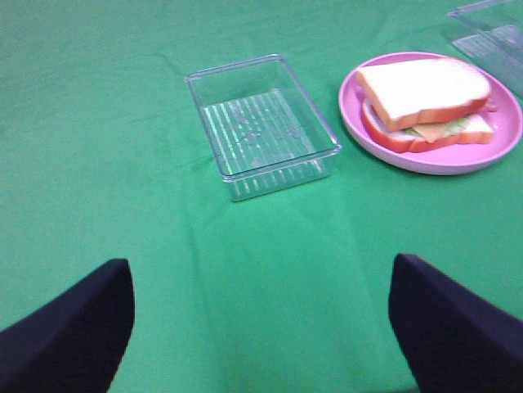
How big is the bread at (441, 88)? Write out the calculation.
True size ≈ 13.6 cm
Opposite edges: (370, 100), (487, 81)
Size in pixels = √((487 - 370)² + (100 - 81)²) = 119 px
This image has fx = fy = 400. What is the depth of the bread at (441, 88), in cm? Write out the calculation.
Distance = focal length × true size / size in pixels = 400 × 13.6 / 119 = 45.7 cm
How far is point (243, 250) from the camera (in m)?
0.406
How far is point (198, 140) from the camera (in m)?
0.511
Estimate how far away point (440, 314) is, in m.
0.092
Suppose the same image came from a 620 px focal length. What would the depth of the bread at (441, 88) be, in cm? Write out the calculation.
Distance = focal length × true size / size in pixels = 620 × 13.6 / 119 = 70.9 cm
